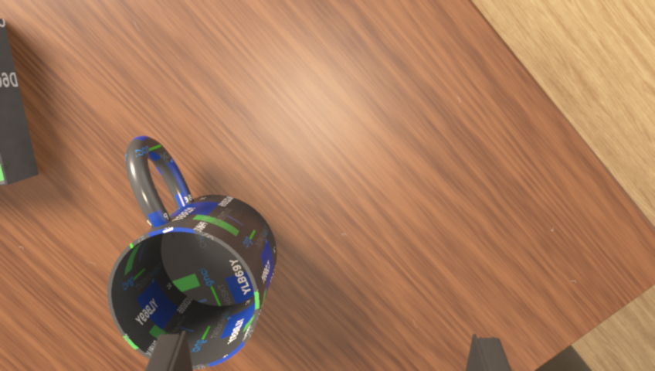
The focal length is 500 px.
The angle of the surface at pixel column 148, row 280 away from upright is 1°.
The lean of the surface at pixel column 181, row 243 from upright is 90°.
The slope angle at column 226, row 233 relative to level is 90°.
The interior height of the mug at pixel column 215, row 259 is 6 cm.
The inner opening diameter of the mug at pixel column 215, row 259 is 7 cm.
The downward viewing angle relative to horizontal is 77°.
